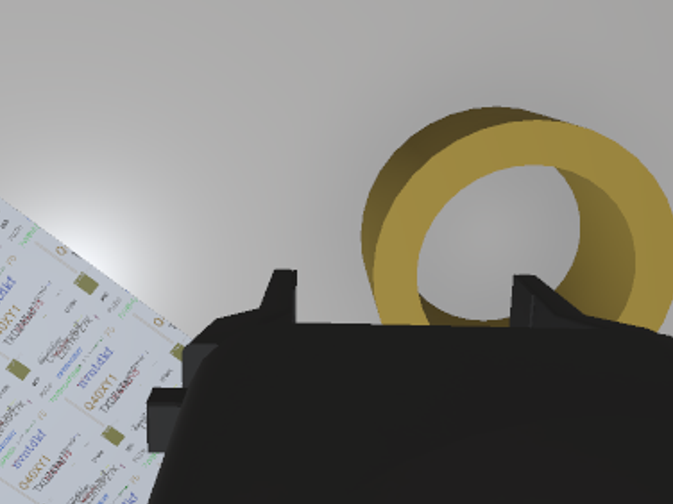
> Give the 3D distance separating the spot at column 147, row 208 and the spot at column 210, row 90. In meters, please.
About 0.055 meters.
> Give the 3D distance separating the spot at column 83, row 456 and the spot at column 360, row 54. In meters, please.
About 0.213 meters.
> Give the 3D distance separating the spot at column 514, row 52 and the spot at column 536, row 288. In meters, please.
About 0.142 meters.
> Hey, which is nearer the camera, the spot at column 536, row 288 or the spot at column 514, row 52?
The spot at column 536, row 288.
